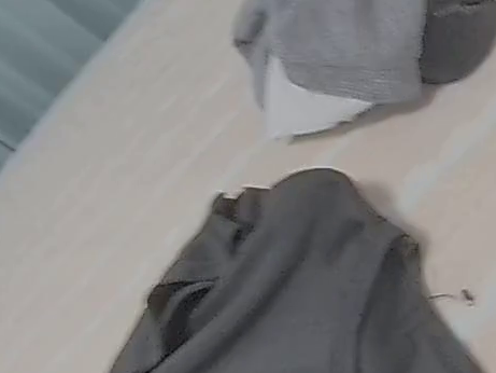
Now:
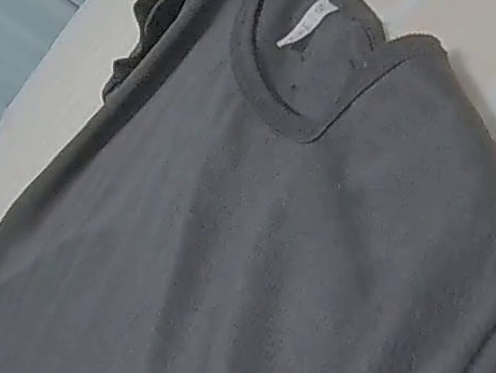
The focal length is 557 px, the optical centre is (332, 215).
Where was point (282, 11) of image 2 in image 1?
out of view
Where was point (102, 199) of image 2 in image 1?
out of view
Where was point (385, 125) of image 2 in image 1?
out of view
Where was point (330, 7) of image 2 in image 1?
out of view
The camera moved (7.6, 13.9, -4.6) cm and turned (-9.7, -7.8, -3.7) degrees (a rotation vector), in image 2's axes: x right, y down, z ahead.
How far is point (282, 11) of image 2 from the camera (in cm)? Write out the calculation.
In image 1: out of view, so can't triangulate
Estimated depth ≈ 26.8 cm
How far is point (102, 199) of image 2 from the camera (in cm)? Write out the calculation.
In image 1: out of view, so can't triangulate
Estimated depth ≈ 33.4 cm
